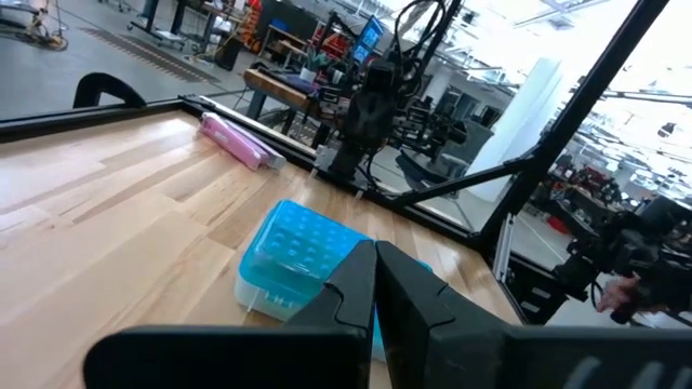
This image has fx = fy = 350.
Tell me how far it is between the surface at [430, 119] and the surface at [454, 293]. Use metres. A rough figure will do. 0.54 m
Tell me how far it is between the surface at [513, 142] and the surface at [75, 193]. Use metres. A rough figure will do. 5.41 m
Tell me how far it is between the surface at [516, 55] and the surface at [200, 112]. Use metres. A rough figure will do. 5.58 m
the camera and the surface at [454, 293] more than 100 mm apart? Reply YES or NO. NO
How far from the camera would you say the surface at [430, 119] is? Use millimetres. 579 mm
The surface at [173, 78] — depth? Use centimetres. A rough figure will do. 416 cm
